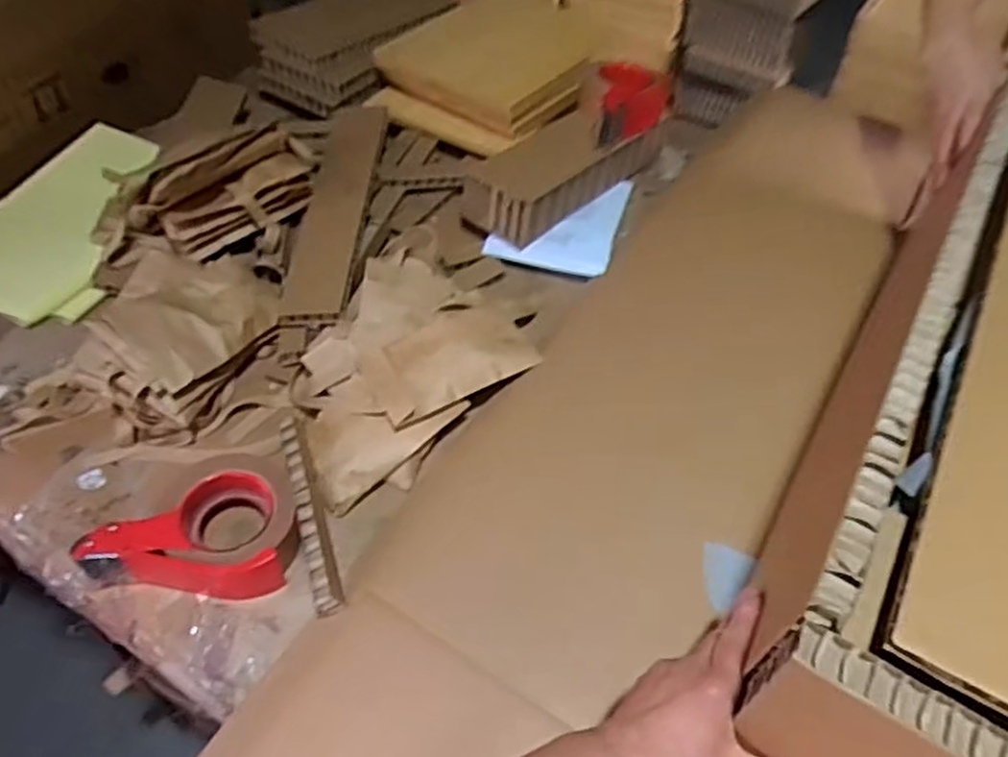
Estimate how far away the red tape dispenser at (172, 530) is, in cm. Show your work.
Edge pixels: (72, 547), (286, 581)
Real size ≈ 20.2 cm
Size in pixels = √((286 − 72)² + (581 − 547)²) = 217 px
Focal length ≈ 760 px
Depth = focal length × real size / size in pixels = 760 × 20.2 / 217 = 70.7 cm
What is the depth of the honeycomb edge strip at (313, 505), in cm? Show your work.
Edge pixels: (293, 417), (330, 613)
Real size ≈ 18.4 cm
Size in pixels = √((330 − 293)² + (613 − 417)²) = 199 px
Depth = focal length × real size / size in pixels = 760 × 18.4 / 199 = 70.3 cm
